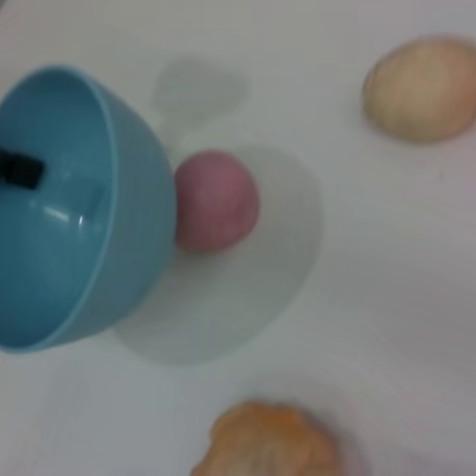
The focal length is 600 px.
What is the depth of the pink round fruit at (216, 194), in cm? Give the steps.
Actual size ~ 6.0 cm
Edge pixels: (216, 151), (218, 251)
Size in pixels = sqrt((218 - 216)**2 + (251 - 151)**2) = 100 px
Distance from the camera = focal length * actual size / size in pixels = 600 * 6.0 / 100 = 36.0 cm
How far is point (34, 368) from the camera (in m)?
0.412
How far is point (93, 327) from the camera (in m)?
0.280
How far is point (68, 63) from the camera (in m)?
0.613
